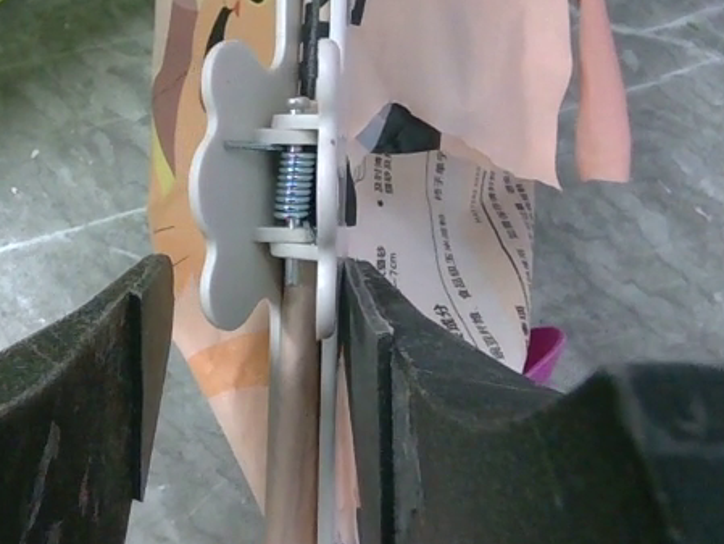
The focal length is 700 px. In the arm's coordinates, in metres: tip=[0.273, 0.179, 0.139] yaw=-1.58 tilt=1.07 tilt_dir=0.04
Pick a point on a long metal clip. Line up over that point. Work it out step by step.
Long metal clip: pixel (299, 175)
Where the gripper would land: (256, 275)
Offset right in the image: about 0.010 m
Offset up in the image: about 0.017 m
Image right, in the arm's axes = (cos(yaw), sin(yaw)) = (cos(-1.58), sin(-1.58)) = (-0.009, -1.000)
Image up, in the arm's axes = (-sin(yaw), cos(yaw)) = (1.000, -0.009)
Move = offset right * image right + offset up * image up = 0.010 * (-0.009, -1.000) + 0.017 * (1.000, -0.009) = (0.017, -0.010) m
Target = tip + move = (0.273, 0.179) + (0.017, -0.010) = (0.290, 0.169) m
Length of the move = sqrt(0.017^2 + (-0.010)^2) = 0.01972 m
Lined up already (within 0.02 m)? 0.01972 < 0.02, so yes
